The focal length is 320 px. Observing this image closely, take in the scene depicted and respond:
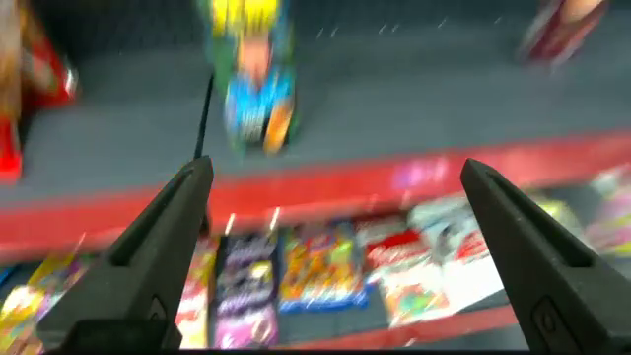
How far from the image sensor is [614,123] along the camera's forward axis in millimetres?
302

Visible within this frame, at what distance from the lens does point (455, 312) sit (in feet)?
1.960

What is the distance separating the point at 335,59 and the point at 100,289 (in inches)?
16.10

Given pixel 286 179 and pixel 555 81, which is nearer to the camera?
pixel 286 179

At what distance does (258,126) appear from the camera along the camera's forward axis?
0.261 m

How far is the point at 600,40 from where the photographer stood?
445mm

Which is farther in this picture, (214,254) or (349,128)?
(214,254)

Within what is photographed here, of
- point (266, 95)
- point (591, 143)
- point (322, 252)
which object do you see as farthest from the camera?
point (322, 252)

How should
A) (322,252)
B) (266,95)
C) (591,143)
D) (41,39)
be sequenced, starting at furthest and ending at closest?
(322,252) > (41,39) > (591,143) > (266,95)

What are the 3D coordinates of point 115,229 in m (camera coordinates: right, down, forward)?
(-0.166, 0.037, 0.272)

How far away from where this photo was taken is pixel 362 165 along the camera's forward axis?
0.271m

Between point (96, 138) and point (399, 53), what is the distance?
1.232 feet

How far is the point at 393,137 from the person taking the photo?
29.8 cm

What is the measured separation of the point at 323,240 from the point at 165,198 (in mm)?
579

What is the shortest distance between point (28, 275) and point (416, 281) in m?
0.790

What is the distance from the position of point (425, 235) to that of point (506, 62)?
0.361 m

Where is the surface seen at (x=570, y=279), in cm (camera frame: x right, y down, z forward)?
(5.8, 2.1, 7.2)

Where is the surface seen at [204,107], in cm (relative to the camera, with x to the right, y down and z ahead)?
(-11.9, -8.5, 35.3)

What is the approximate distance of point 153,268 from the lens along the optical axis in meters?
0.079

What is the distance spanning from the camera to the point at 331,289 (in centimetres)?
59.5

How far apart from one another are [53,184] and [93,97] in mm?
157

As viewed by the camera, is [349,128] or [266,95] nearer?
[266,95]

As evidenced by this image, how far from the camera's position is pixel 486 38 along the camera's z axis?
18.06 inches
